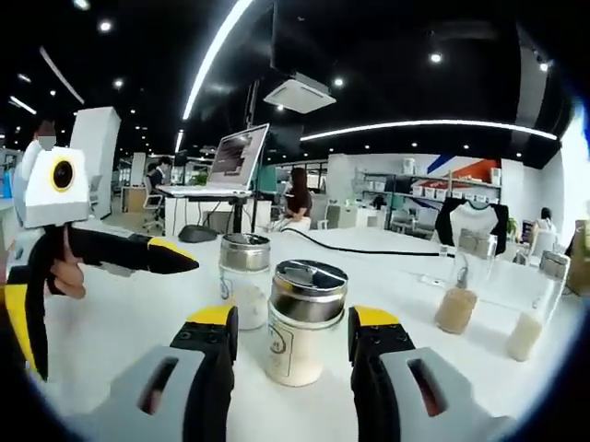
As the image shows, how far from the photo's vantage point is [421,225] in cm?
344.1

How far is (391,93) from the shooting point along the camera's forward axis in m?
2.586

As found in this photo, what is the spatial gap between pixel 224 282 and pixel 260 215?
2019 millimetres

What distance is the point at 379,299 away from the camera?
243 mm

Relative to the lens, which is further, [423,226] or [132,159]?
[132,159]

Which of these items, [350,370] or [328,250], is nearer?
[350,370]

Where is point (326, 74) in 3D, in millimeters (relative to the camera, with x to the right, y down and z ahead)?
(552, -2391, 2475)

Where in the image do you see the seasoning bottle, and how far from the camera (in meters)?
(304,321), 0.090 meters

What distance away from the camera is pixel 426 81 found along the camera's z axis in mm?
1888

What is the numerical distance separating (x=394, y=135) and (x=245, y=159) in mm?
5155

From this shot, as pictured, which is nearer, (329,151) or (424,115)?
(424,115)

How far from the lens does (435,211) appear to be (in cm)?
343.4

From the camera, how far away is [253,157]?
0.600 metres

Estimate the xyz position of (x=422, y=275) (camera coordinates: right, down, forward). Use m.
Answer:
(0.276, 0.118, 0.335)

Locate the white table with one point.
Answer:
(119, 321)

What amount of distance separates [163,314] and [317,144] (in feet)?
19.998

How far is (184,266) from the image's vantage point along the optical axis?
0.139 m

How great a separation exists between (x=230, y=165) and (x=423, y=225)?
4.044 meters

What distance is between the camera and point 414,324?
0.175m
